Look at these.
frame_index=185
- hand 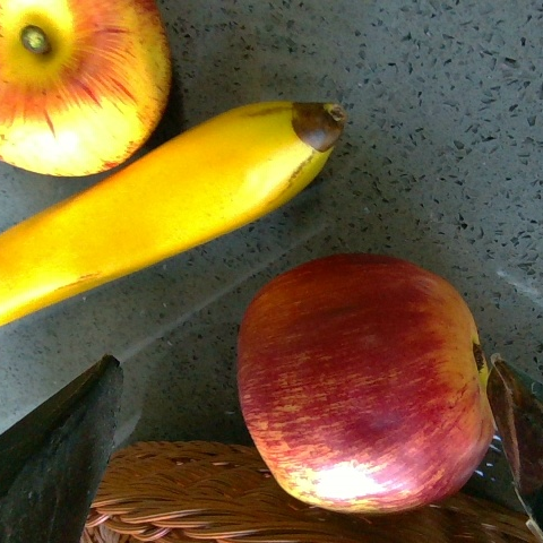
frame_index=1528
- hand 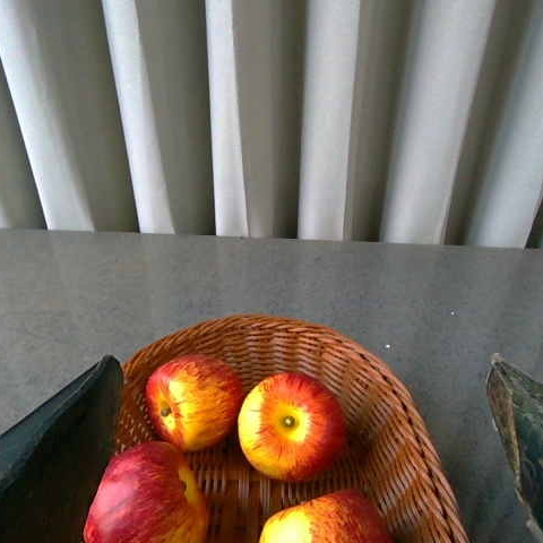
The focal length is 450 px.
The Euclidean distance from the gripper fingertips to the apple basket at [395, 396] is 242mm.
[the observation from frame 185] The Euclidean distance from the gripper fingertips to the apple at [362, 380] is 15mm.
